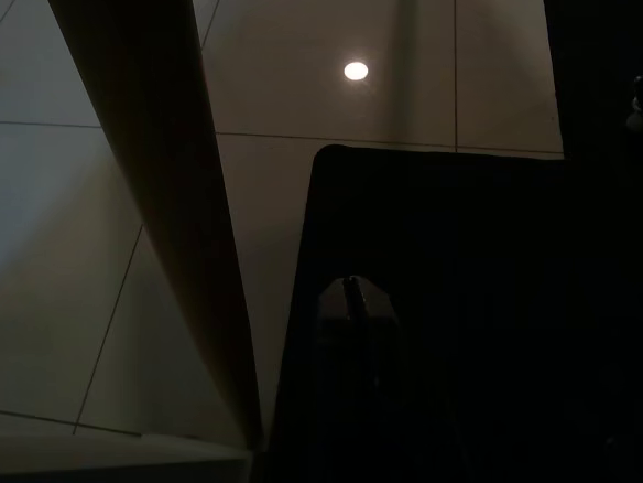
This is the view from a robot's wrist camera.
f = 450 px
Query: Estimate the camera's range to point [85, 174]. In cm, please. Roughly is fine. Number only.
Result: 90
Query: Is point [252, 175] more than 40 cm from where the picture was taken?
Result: Yep
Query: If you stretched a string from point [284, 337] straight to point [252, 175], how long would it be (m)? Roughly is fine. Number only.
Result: 0.33
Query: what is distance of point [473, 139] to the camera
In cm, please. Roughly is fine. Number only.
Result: 89
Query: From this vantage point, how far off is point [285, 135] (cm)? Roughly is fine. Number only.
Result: 92
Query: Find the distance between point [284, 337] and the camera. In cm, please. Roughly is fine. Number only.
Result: 74
